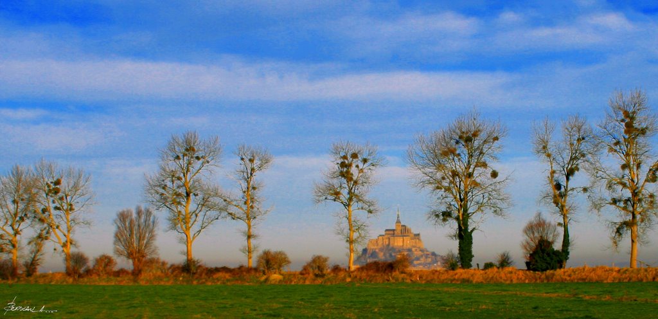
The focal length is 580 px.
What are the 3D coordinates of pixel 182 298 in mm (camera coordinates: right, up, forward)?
(-7533, -7104, 29797)

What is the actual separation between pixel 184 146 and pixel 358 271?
62.1 ft

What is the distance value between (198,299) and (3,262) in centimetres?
3130

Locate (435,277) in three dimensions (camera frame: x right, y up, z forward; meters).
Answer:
(7.96, -8.83, 43.47)

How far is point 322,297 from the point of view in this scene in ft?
97.8

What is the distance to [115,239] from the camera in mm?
71250

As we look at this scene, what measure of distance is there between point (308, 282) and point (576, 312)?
2457 cm

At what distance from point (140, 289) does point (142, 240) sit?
36804 mm

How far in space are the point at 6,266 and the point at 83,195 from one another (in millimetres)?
10853

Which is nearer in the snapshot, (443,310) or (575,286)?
(443,310)

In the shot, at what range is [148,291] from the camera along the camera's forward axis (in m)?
34.9

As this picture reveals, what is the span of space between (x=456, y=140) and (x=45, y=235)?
40.7m

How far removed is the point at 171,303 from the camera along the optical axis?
2691 cm

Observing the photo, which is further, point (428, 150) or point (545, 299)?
point (428, 150)

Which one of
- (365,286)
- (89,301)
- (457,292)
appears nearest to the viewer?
(89,301)

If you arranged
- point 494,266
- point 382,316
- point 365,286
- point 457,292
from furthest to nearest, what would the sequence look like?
point 494,266 → point 365,286 → point 457,292 → point 382,316

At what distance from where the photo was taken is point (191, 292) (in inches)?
1330

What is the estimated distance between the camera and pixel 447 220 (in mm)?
48594

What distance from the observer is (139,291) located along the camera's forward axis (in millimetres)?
34250

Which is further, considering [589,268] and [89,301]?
[589,268]

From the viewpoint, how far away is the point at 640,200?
1784 inches

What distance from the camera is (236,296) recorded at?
30719 mm

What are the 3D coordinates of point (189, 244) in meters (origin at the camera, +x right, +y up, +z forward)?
(-11.74, -7.19, 49.03)
